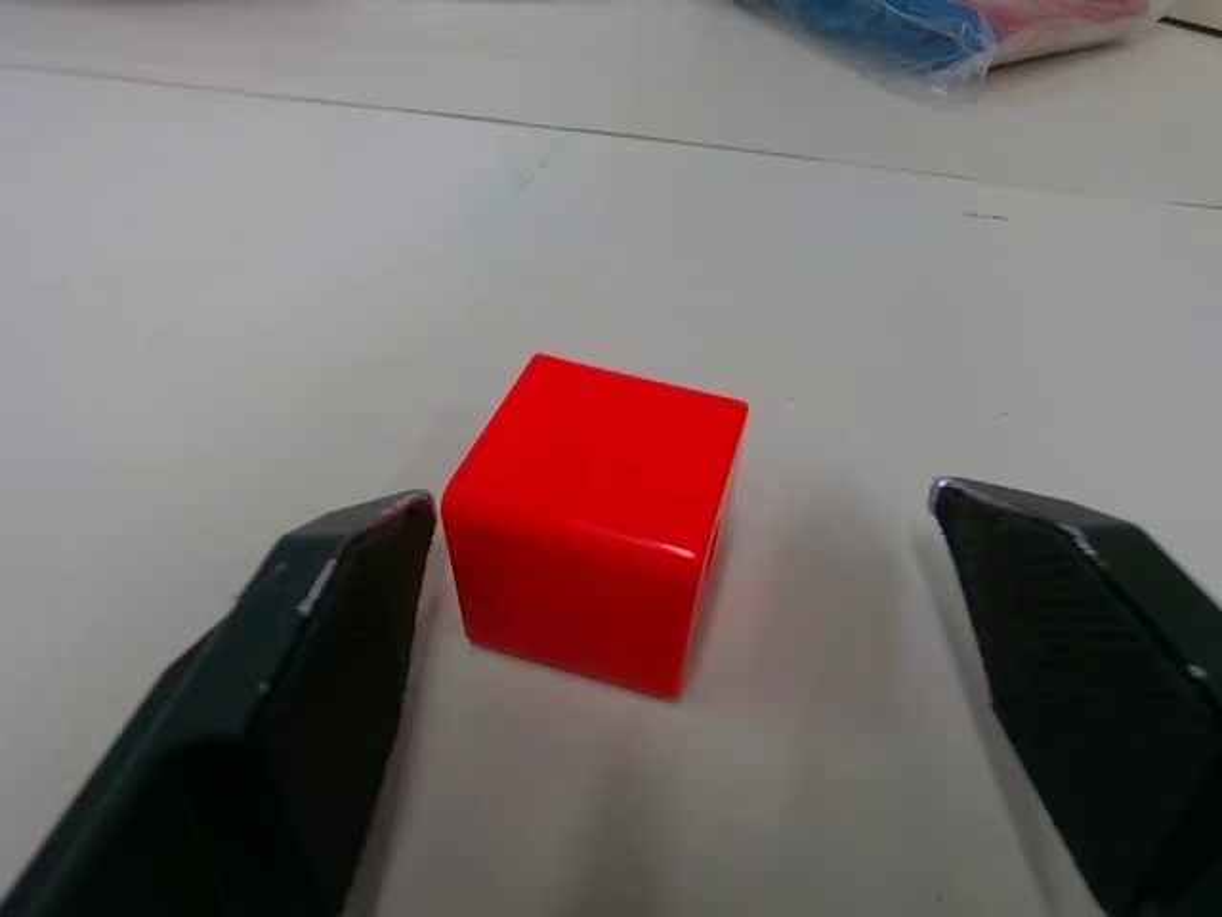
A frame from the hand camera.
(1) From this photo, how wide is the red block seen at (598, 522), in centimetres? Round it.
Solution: Best guess: 3 centimetres.
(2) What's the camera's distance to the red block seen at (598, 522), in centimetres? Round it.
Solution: Looks like 8 centimetres.
